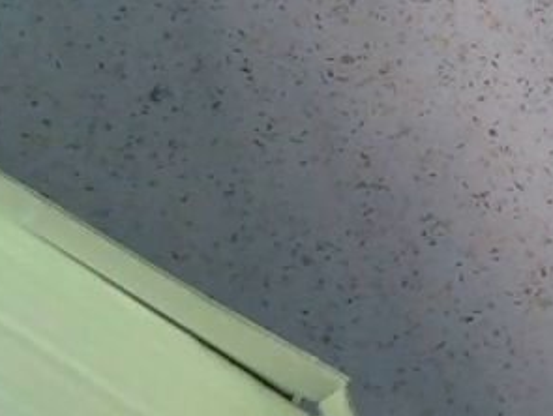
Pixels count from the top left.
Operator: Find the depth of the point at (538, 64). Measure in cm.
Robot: 29.5 centimeters
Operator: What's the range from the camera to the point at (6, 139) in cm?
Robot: 27.7 centimeters
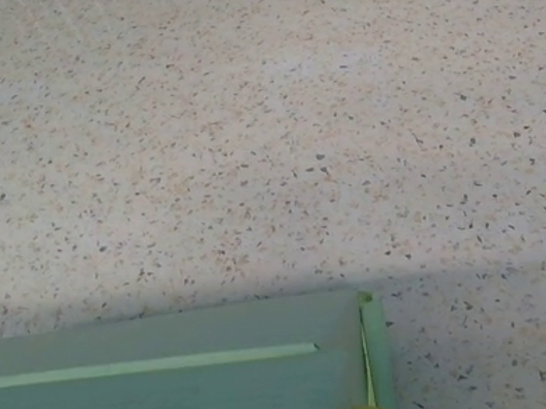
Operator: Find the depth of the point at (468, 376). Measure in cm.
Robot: 17.9 centimeters
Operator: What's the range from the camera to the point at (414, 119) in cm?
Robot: 26.7 centimeters
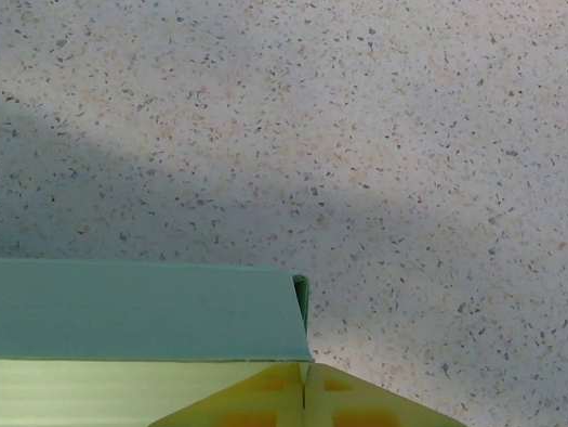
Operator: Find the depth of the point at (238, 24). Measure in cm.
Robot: 24.3 centimeters
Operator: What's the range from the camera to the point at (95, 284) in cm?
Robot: 10.5 centimeters
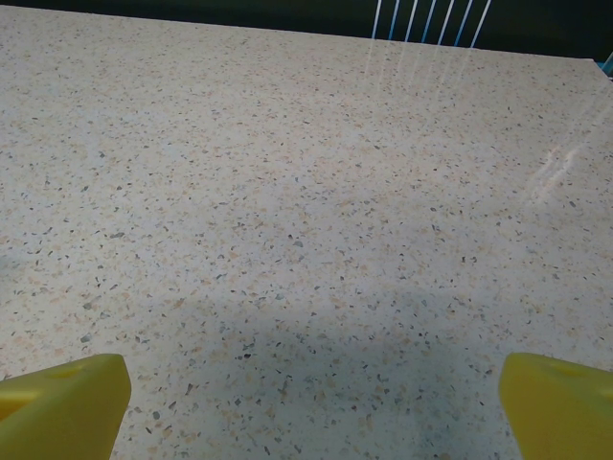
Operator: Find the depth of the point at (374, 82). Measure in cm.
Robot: 33.5 centimeters
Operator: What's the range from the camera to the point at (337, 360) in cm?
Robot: 17.2 centimeters
